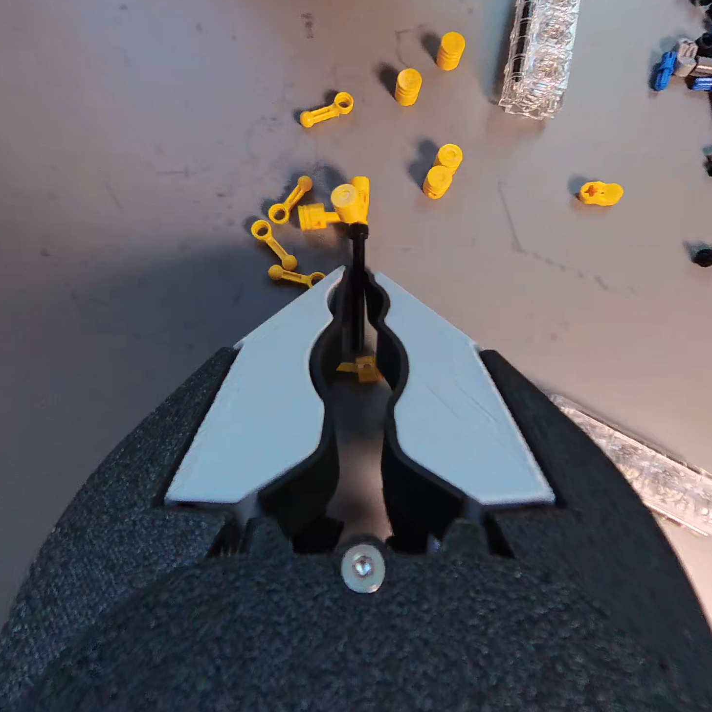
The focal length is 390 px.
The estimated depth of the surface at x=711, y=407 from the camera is 157 millimetres.
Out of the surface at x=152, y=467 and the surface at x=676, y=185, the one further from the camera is the surface at x=676, y=185.
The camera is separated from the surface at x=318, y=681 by 47 millimetres.
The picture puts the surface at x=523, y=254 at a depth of 155 millimetres.
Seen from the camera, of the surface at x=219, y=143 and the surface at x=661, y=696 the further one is the surface at x=219, y=143.
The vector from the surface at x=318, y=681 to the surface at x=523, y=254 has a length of 151 millimetres.
